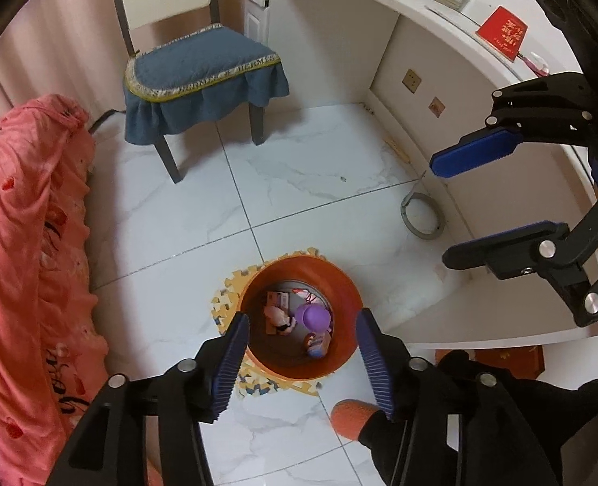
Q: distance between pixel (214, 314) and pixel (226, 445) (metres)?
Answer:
0.423m
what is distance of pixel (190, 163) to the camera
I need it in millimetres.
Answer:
881mm
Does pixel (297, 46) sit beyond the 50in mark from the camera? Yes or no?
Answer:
No
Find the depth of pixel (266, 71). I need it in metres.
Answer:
0.604m
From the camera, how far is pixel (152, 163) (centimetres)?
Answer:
87.0cm
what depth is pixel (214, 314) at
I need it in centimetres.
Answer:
68.0cm
